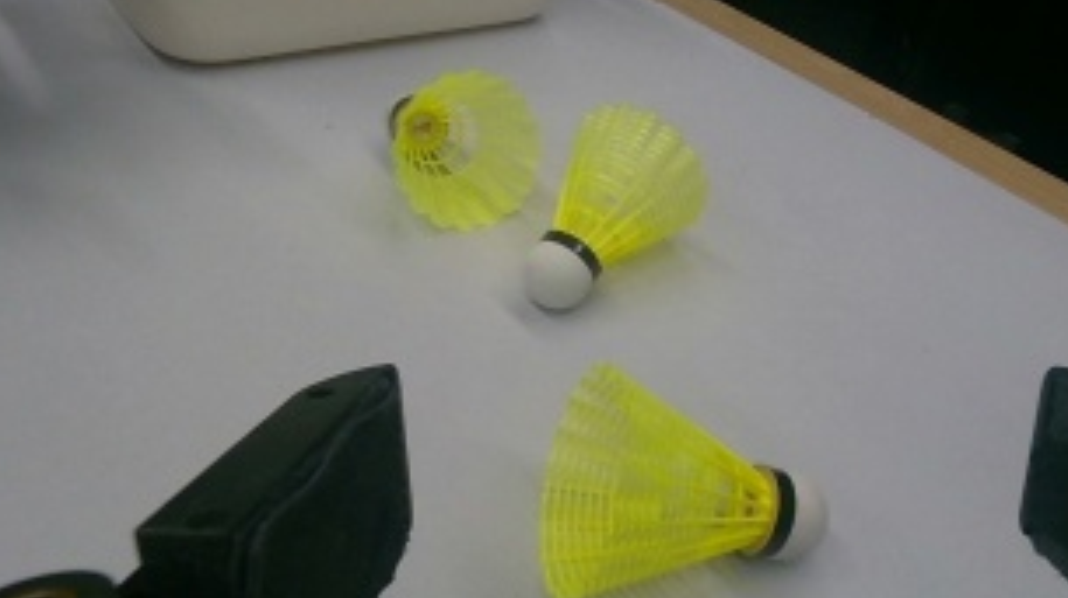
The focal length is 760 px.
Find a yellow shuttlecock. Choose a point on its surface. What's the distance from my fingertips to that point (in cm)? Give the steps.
Where the fingertips would meet: at (710, 397), depth ≈ 11.2 cm
Yellow shuttlecock: at (463, 127), depth ≈ 31.5 cm
Forward = object depth - fingertip depth = 31.5 - 11.2 = 20.3 cm
Right of the fingertips ≈ -8.6 cm
Down from the fingertips ≈ -10.0 cm
Total distance = √(forward² + right² + down²) = √(20.3² + (-8.6)² + (-10.0)²) = 24.2 cm
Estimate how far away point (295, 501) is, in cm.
6.7
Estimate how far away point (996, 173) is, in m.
0.491
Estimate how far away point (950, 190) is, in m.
0.424
